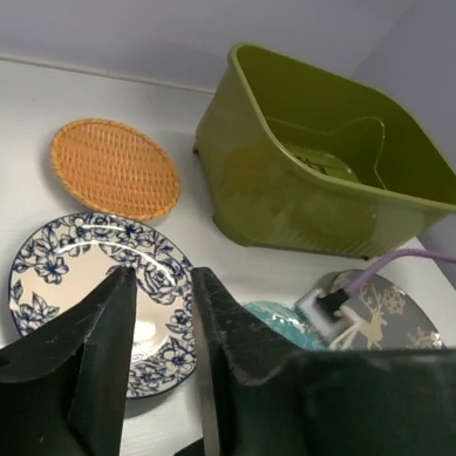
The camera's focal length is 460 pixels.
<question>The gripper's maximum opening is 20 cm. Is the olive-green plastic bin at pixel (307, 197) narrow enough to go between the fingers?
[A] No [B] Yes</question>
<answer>[A] No</answer>
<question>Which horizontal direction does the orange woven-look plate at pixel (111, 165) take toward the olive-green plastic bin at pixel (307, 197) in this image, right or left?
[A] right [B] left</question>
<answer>[A] right</answer>
